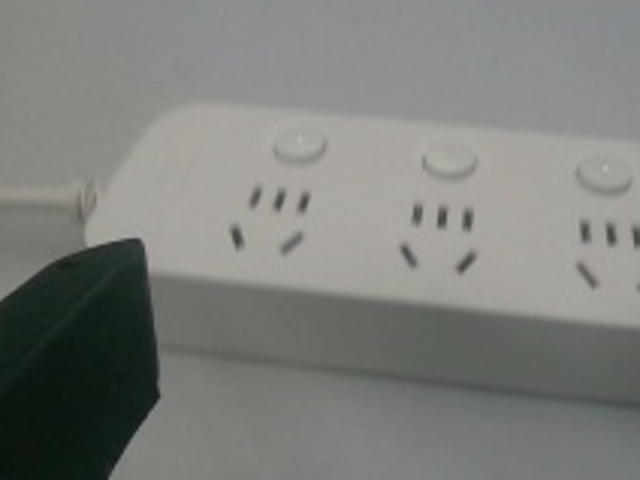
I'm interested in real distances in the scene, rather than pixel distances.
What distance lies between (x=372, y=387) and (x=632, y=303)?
0.215 ft

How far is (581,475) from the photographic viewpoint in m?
0.147

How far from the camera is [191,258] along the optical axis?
157 millimetres

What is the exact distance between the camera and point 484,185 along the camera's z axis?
170 millimetres

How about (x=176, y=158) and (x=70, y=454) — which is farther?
(x=176, y=158)

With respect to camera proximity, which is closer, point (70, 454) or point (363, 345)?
point (70, 454)

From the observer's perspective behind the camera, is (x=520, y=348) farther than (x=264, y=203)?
No

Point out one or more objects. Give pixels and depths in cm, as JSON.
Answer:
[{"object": "strip", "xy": [496, 255], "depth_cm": 15.2}]

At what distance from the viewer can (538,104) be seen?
0.814 ft

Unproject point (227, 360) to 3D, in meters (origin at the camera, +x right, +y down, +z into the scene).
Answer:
(-0.023, 0.031, 0.173)

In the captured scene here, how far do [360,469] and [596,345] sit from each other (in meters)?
0.060

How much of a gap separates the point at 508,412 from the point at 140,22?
23.6 centimetres

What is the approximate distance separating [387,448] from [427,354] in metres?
0.024

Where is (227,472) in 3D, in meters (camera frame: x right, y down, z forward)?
(-0.020, 0.053, 0.153)

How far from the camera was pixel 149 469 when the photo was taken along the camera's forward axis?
0.155m

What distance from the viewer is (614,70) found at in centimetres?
26.3

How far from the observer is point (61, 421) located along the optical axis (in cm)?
7.1

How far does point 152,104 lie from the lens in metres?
0.255
